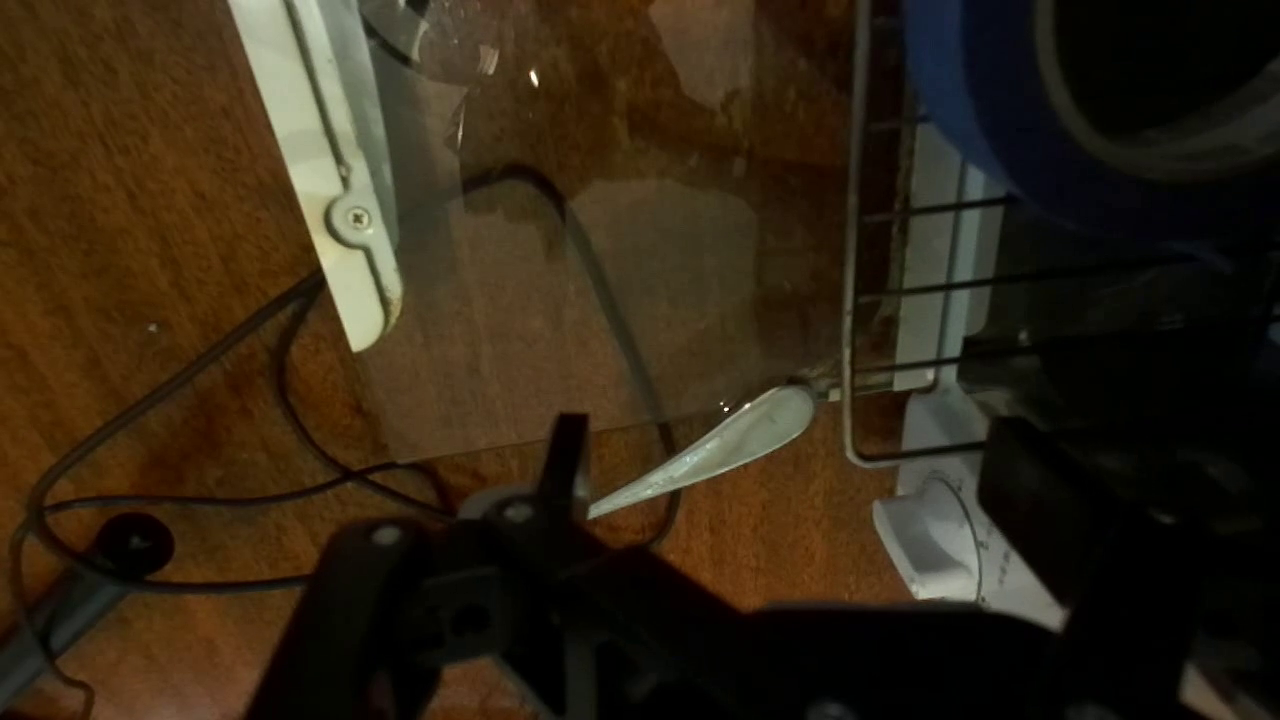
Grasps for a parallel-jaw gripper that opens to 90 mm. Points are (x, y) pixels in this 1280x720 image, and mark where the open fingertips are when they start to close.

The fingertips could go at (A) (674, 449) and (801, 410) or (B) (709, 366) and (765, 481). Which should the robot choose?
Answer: B

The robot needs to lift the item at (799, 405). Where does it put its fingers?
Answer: [[674, 408], [724, 480]]

